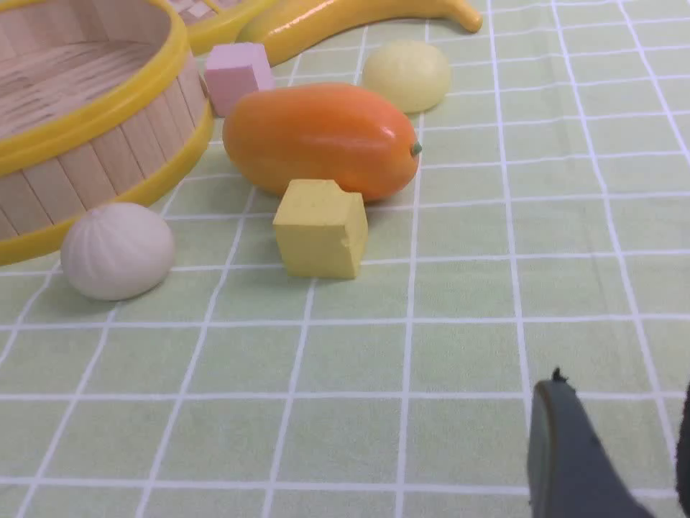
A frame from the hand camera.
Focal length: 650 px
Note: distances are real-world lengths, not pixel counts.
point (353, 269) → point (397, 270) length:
2.2 centimetres
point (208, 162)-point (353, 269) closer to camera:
point (353, 269)
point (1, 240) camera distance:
36.2 centimetres
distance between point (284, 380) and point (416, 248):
9.8 centimetres
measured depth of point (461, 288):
30.2 centimetres
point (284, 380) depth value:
28.1 centimetres
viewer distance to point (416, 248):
32.9 centimetres
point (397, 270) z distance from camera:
32.0 centimetres
